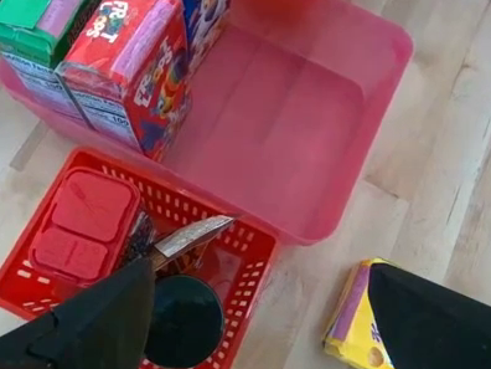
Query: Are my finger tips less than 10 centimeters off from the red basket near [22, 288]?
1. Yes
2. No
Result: 2. No
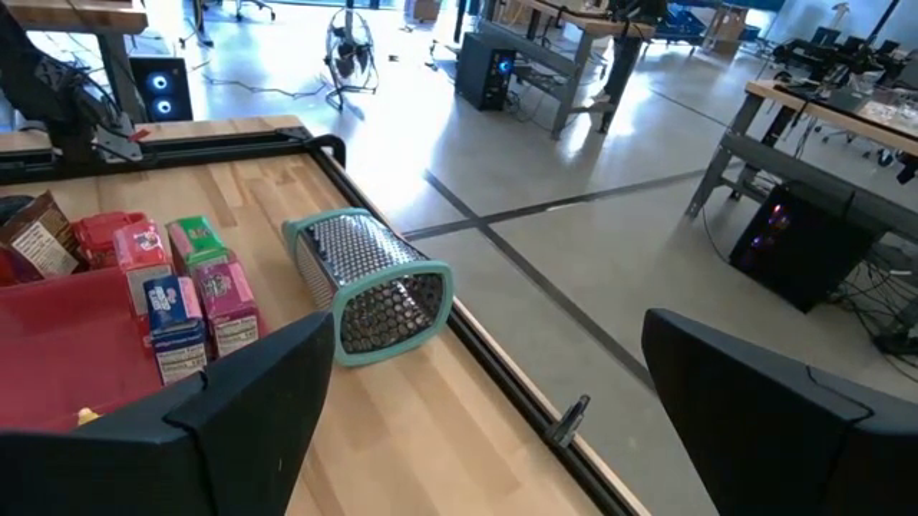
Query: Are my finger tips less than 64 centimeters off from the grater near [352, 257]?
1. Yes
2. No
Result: 1. Yes
